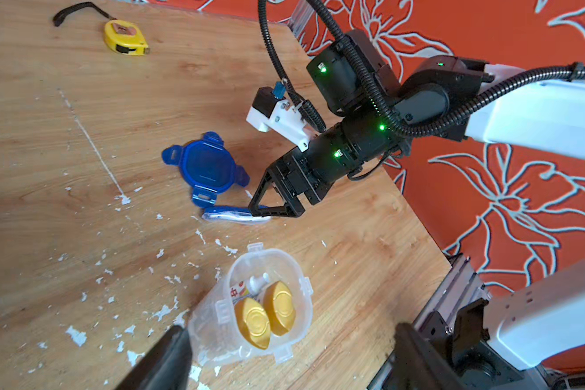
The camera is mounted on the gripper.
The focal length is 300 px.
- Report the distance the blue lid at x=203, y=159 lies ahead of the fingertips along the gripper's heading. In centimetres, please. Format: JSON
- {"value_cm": 34.6}
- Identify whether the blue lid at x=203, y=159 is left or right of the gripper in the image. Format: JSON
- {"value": "left"}
